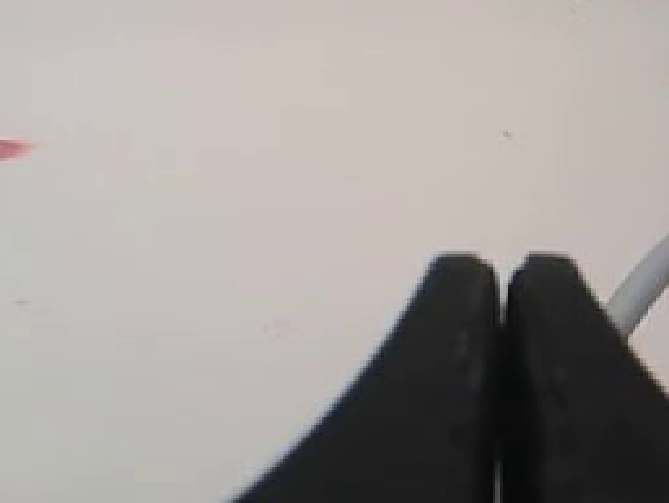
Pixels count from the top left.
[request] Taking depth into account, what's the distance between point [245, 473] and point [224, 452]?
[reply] 0.9 centimetres.
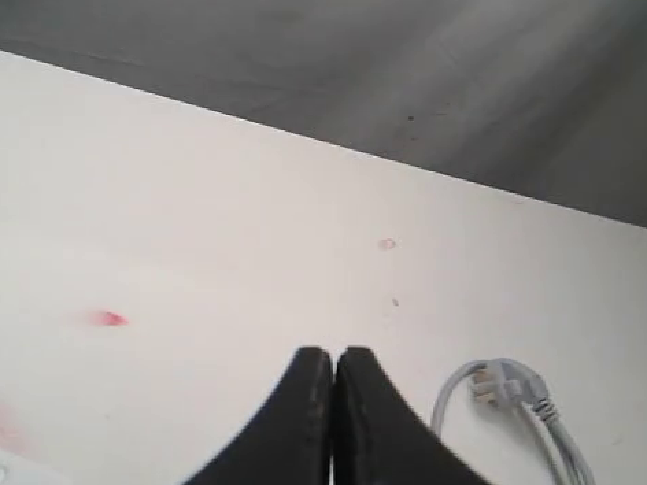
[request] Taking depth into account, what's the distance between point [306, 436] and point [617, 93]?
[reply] 95.3 centimetres.
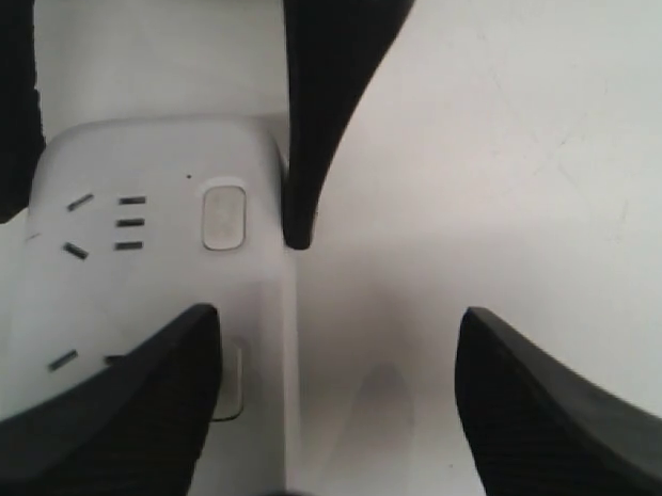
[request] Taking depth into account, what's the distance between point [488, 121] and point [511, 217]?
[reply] 3.4 centimetres.
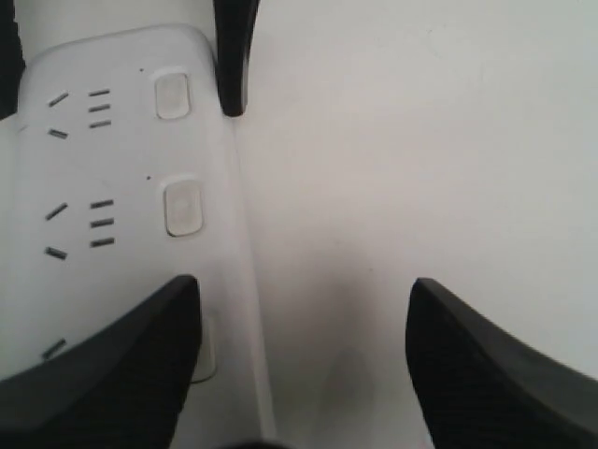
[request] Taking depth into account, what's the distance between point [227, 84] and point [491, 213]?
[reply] 10.4 centimetres.
